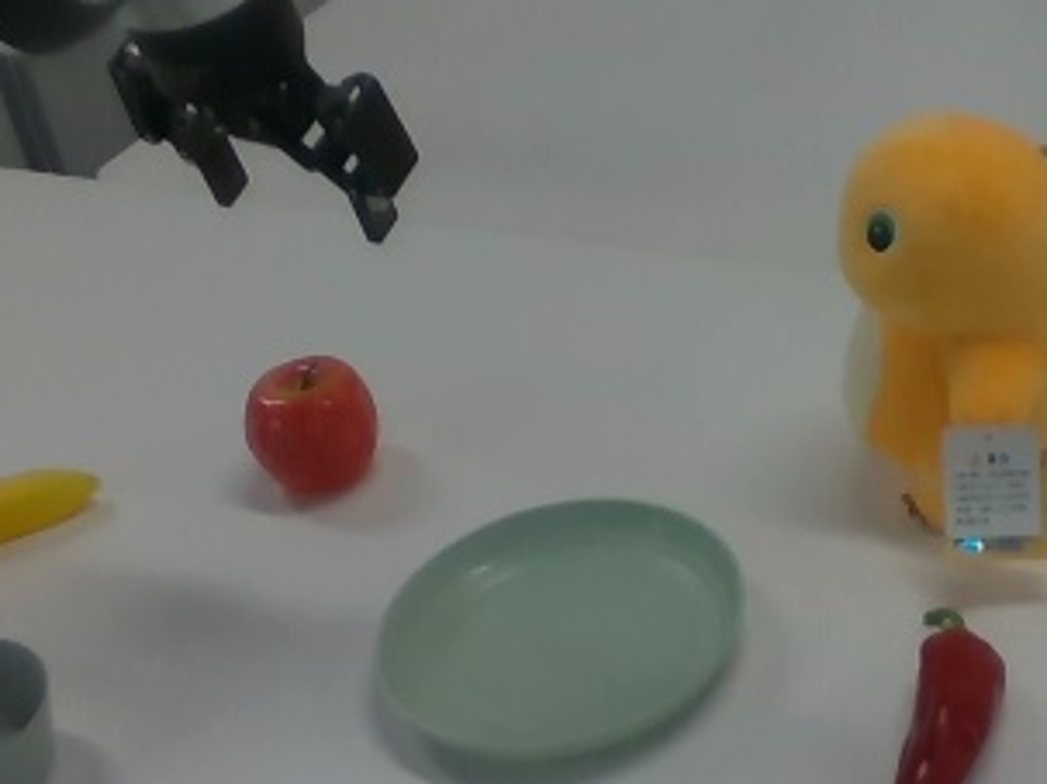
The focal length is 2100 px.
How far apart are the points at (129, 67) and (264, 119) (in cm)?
8.0
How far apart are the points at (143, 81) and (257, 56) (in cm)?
10.1
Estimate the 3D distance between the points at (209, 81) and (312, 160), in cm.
7.1
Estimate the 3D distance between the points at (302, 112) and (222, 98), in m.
0.041
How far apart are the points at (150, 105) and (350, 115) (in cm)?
13.0
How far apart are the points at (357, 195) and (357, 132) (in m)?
0.051
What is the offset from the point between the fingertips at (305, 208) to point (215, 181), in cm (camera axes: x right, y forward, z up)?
-4.6, -0.4, 1.4
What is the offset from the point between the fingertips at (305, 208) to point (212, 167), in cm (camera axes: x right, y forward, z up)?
-4.6, -0.9, 2.1
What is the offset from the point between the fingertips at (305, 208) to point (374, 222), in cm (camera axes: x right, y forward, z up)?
4.1, -3.1, -0.9
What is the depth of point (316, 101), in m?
0.995
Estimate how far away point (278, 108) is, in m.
1.000
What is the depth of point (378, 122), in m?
1.002
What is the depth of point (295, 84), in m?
0.989
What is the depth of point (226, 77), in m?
0.961
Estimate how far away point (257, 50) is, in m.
0.961
